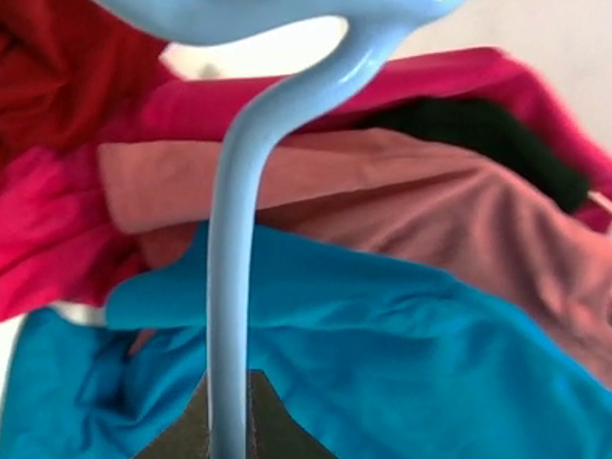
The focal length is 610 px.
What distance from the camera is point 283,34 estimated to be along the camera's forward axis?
686 millimetres

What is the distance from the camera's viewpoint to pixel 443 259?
39.2 cm

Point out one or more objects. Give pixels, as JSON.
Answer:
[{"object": "hanger", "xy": [227, 298]}]

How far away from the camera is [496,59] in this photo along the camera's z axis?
0.329m

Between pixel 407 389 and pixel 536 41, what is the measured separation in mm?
457

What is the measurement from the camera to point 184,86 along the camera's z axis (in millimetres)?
410

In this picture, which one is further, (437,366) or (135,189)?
(135,189)

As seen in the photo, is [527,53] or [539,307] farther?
[527,53]

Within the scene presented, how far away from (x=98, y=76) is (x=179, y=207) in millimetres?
107

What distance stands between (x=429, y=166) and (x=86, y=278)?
245 millimetres

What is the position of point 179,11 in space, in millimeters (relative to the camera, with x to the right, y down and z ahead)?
(-15, -26, 75)

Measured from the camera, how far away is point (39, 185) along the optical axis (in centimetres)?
40.2

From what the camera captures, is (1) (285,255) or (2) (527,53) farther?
(2) (527,53)

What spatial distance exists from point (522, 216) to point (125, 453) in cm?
32.0

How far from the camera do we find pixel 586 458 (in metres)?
0.340

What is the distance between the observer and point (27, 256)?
392mm

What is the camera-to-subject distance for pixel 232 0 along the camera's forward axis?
7.7 centimetres

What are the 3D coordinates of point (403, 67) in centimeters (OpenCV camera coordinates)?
(5.2, -8.8, 35.0)
